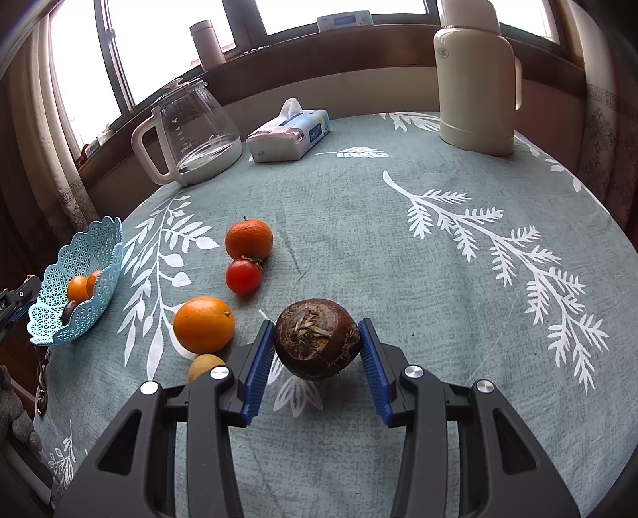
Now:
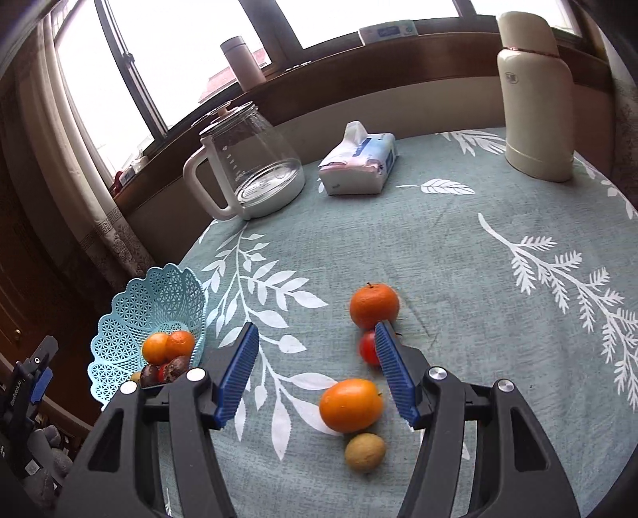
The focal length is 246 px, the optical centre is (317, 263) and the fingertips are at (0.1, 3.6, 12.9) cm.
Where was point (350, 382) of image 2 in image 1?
[200, 299]
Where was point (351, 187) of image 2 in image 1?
[274, 154]
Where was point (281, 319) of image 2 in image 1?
[180, 260]
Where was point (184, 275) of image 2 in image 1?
[115, 225]
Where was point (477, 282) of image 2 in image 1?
[363, 226]
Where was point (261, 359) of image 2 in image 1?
[157, 294]
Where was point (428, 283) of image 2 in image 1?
[311, 226]
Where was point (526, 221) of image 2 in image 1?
[437, 178]
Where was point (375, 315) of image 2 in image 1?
[244, 246]
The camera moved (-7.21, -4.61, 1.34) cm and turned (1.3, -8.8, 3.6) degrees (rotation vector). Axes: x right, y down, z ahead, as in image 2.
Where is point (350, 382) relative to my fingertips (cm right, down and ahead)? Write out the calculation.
In image 1: (200, 299)
Lens distortion: too large to triangulate
Depth by eye ≈ 14.3 cm
Right of the camera ≈ 2.1 cm
Down from the camera ≈ 7.6 cm
From the fingertips = (right, down, depth) − fingertips = (2.1, 7.6, 14.3) − (0.1, 3.6, 12.9) = (2.0, 4.0, 1.4) cm
Between the fingers? no
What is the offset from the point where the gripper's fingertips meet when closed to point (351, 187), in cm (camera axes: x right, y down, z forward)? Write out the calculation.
In image 1: (274, 154)
Lens distortion: too large to triangulate
Depth by eye ≈ 34.7 cm
Right of the camera ≈ 5.1 cm
Down from the camera ≈ -11.0 cm
From the fingertips = (right, down, depth) − fingertips = (5.1, -11.0, 34.7) − (0.1, 3.6, 12.9) = (5.0, -14.6, 21.8) cm
Between the fingers? no
